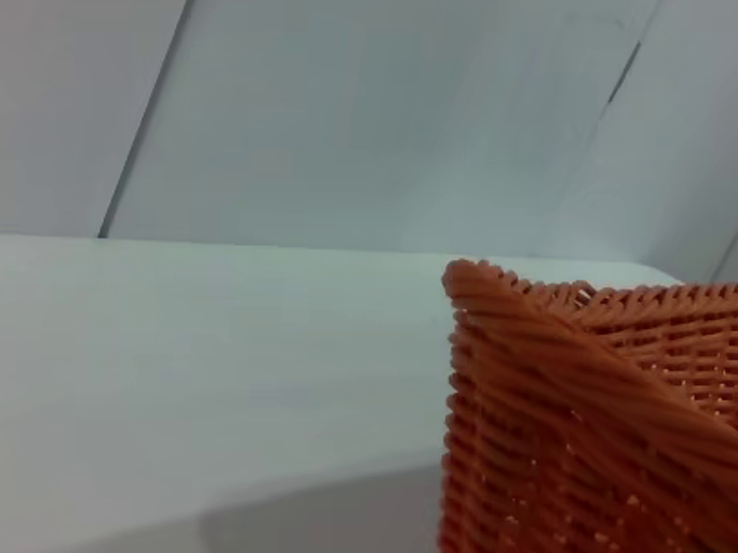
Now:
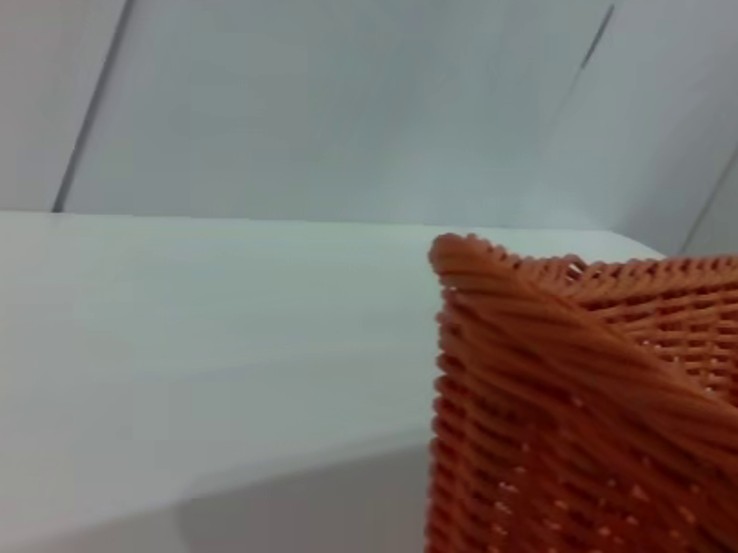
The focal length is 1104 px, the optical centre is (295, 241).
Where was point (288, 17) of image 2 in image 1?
[316, 53]
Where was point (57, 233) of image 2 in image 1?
[100, 259]
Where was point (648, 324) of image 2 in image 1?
[655, 349]
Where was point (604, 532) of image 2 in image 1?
[603, 539]
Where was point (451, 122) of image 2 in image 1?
[475, 154]
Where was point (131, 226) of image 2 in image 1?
[164, 251]
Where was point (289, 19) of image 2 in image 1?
[318, 54]
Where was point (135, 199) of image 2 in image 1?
[168, 225]
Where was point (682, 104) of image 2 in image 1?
[706, 137]
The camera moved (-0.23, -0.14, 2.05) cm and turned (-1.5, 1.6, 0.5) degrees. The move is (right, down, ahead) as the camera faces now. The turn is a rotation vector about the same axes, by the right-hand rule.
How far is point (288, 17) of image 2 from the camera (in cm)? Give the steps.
Match in image 1: (316, 53)
Lens distortion: small
With the camera's turn undone = (316, 53) rotated by (1.5, -1.6, -0.5) degrees = (283, 23)
Disparity in y = 23 − 17 = 6 px, too small to triangulate
Estimated depth ≈ 52.6 cm
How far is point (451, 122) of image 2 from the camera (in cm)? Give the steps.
Match in image 1: (475, 154)
Lens distortion: small
With the camera's turn undone = (475, 154) rotated by (1.5, -1.6, -0.5) degrees = (443, 124)
Disparity in x = 443 − 451 = -8 px, too small to triangulate
Estimated depth ≈ 67.6 cm
